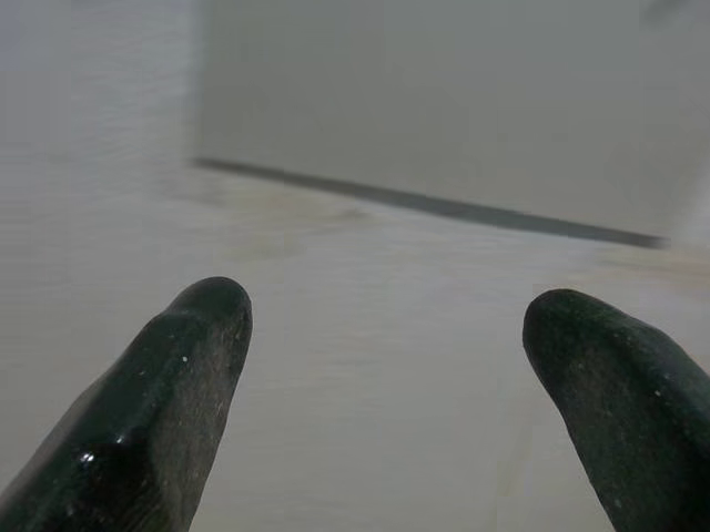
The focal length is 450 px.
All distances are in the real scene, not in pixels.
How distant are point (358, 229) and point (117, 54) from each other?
153mm

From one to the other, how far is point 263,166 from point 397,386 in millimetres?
187

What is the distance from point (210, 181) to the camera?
0.817 ft

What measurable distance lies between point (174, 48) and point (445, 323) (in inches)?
9.06

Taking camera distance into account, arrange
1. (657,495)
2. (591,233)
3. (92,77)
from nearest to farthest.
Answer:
(657,495)
(92,77)
(591,233)

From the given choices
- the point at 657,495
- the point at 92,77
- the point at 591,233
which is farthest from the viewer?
the point at 591,233

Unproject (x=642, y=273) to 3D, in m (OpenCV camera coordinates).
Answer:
(0.197, 0.007, 0.313)

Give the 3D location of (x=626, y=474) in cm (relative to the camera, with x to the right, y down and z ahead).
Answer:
(4.0, 3.2, 6.8)

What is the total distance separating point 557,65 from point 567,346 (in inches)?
8.12

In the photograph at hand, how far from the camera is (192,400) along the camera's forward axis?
0.221ft

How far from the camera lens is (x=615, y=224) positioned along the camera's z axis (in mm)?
291

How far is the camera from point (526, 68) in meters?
0.239

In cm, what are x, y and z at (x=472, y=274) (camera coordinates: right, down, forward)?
(7.3, 0.7, 29.7)

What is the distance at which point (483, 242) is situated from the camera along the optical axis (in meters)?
0.286

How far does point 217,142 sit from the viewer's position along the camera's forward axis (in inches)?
9.44

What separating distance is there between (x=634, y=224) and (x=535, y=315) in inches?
9.54

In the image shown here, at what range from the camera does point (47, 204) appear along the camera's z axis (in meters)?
0.246

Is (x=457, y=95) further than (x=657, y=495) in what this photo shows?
Yes

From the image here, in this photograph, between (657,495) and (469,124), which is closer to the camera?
(657,495)

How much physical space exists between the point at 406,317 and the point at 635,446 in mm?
241

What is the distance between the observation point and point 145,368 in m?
0.063

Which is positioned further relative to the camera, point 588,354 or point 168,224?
point 168,224

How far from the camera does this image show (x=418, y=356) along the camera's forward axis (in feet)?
1.064
